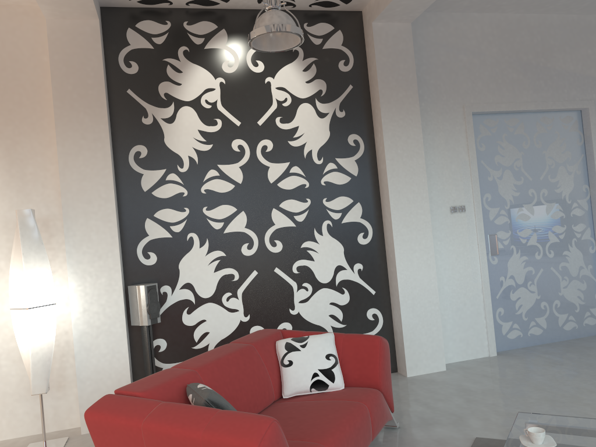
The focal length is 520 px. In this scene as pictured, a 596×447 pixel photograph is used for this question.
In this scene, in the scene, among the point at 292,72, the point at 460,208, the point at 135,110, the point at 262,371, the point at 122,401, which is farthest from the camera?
the point at 460,208

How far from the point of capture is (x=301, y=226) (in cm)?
477

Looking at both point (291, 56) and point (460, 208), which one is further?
point (460, 208)

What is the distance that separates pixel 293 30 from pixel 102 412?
248 centimetres

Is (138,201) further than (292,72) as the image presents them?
No

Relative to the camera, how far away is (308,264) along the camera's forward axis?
4.76 metres

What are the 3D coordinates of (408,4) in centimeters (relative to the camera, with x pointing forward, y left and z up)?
(450, -96, 190)

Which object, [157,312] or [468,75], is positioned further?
[468,75]

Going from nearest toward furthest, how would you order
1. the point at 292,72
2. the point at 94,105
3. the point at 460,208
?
1. the point at 94,105
2. the point at 292,72
3. the point at 460,208

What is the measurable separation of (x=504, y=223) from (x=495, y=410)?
2.27 meters

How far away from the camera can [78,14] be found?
13.4 feet

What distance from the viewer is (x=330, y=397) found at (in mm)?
3150

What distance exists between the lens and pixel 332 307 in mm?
4802

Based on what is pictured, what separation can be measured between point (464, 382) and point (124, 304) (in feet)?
9.68

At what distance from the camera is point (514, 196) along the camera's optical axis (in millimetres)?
5446

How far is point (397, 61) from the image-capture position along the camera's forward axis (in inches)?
191

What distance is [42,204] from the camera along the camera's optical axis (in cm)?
423

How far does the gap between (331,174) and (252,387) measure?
2.37 m

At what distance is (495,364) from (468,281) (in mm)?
818

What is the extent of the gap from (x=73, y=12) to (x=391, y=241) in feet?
10.8

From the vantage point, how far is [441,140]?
5.16 meters

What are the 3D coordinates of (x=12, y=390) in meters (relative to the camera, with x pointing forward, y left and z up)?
(4.12, 2.28, -1.33)

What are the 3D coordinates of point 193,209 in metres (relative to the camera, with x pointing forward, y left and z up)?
(4.53, 0.92, 0.13)
